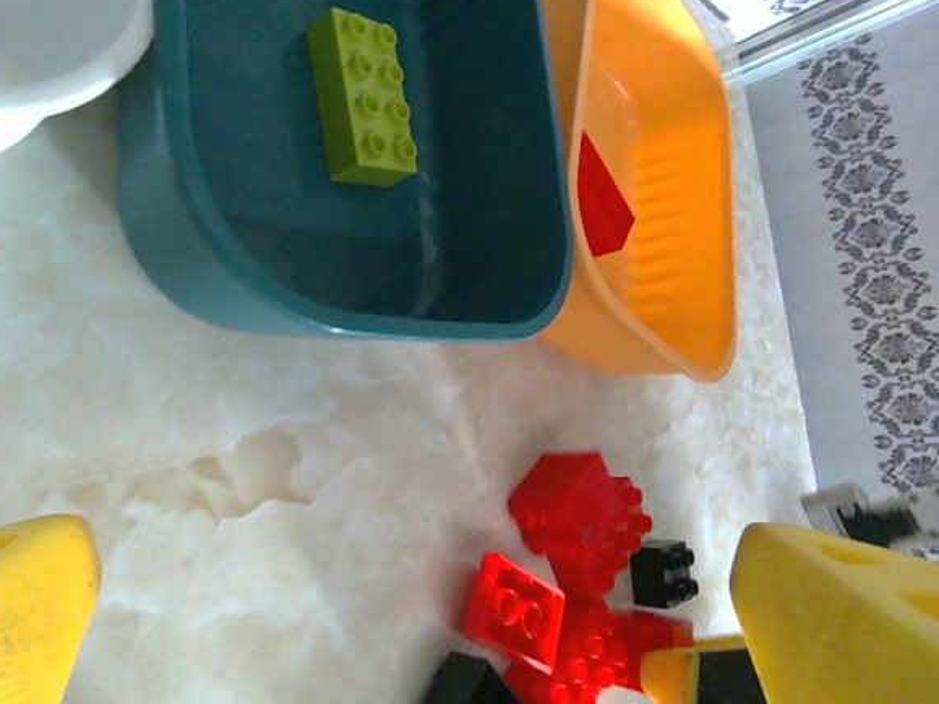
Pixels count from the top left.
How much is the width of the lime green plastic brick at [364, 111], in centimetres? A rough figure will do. 4 cm.
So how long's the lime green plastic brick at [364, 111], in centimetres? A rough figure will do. 7 cm.
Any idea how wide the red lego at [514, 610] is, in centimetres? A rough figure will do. 3 cm.
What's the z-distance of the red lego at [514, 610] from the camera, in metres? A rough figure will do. 0.25 m.
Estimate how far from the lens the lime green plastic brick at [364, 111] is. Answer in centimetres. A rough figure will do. 24 cm.
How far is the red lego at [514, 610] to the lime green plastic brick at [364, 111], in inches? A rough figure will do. 8 in.
